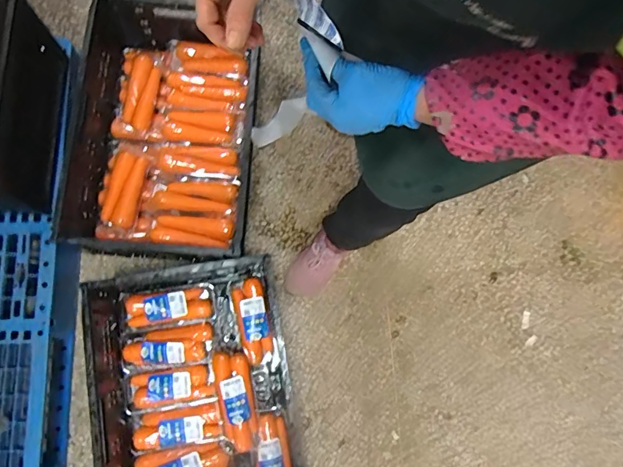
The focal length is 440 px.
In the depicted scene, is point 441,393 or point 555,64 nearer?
point 555,64

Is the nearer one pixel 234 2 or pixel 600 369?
pixel 234 2

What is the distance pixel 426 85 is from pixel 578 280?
1090 millimetres

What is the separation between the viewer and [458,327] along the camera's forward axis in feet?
4.032

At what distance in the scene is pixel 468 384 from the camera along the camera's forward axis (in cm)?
120.1

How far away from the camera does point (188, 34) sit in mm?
1234

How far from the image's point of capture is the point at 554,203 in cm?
131.7

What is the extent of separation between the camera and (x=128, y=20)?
1.082m

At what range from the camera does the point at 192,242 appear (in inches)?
41.57

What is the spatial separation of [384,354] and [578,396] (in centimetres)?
51.8

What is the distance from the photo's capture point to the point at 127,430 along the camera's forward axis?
3.394ft

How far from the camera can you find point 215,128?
116.4cm

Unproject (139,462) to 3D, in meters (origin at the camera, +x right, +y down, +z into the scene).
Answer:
(-0.399, 0.526, 1.008)

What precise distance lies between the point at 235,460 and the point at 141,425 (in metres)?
0.239

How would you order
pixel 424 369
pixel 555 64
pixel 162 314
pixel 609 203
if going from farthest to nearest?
pixel 609 203, pixel 424 369, pixel 162 314, pixel 555 64

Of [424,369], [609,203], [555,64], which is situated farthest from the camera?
[609,203]

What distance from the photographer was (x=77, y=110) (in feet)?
3.247

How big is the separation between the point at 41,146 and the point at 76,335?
0.478 m

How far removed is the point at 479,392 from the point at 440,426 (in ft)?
0.446

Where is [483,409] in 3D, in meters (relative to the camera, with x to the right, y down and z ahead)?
(0.435, 0.449, 1.192)

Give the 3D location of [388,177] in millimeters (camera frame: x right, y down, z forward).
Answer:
(111, -84, 672)

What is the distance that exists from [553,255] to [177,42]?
1192 millimetres
